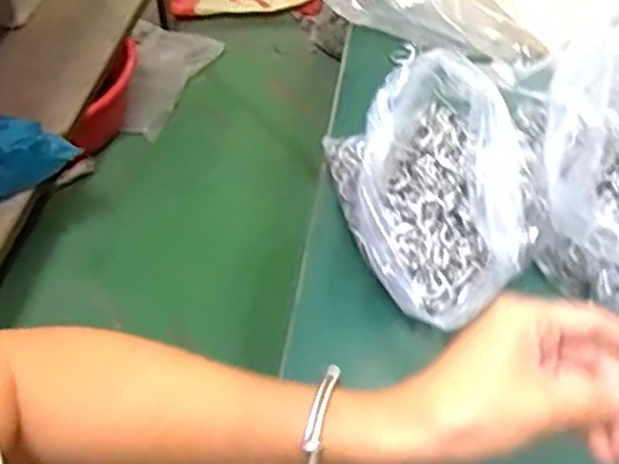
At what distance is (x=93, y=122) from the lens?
5.228 feet

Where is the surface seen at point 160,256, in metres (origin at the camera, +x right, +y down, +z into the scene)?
(-0.297, 0.050, 1.488)

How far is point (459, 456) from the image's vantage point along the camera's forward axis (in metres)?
0.318

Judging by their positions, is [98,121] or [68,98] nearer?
[68,98]

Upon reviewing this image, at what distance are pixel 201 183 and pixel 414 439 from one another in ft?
4.310

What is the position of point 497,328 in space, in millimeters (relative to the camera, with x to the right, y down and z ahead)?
(83, 43, 337)

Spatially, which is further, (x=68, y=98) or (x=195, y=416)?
(x=68, y=98)

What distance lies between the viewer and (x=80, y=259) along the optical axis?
1421mm

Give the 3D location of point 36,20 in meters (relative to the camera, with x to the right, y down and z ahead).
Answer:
(-0.562, -0.435, 1.514)

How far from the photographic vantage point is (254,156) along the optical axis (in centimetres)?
161.1

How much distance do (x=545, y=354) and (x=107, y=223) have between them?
1272 millimetres

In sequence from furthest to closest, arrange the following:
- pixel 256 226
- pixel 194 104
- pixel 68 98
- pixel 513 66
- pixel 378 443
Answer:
1. pixel 194 104
2. pixel 256 226
3. pixel 68 98
4. pixel 513 66
5. pixel 378 443

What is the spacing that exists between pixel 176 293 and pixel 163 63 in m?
0.599

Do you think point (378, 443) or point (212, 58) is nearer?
point (378, 443)

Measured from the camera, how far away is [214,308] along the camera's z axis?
1.455 meters

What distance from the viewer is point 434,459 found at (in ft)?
1.046

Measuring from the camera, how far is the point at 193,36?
1.799 m

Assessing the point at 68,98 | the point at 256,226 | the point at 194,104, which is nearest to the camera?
the point at 68,98

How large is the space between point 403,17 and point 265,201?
892 millimetres

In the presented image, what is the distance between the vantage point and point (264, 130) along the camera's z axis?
1641 millimetres

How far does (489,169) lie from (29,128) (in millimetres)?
937

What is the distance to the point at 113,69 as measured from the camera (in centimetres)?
145.8

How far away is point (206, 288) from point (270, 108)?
451 millimetres
